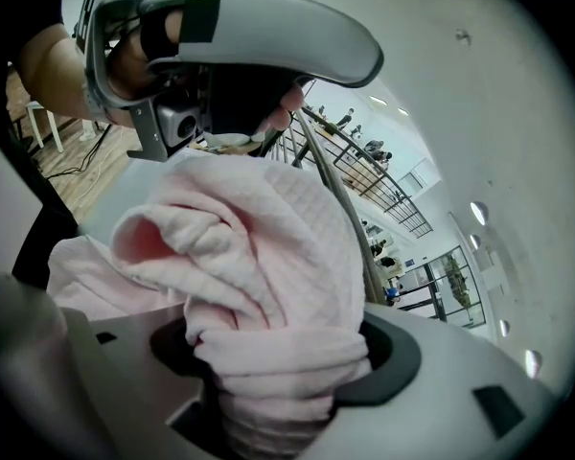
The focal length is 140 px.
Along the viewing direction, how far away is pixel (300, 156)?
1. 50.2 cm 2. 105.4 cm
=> 2
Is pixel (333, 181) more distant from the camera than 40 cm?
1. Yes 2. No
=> 1
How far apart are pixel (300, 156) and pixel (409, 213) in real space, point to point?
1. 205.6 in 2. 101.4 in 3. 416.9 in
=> 1
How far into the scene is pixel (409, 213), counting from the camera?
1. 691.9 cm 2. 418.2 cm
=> 2
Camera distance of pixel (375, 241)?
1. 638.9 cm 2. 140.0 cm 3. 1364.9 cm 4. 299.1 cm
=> 1
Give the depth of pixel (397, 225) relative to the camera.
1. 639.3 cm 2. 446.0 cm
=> 2
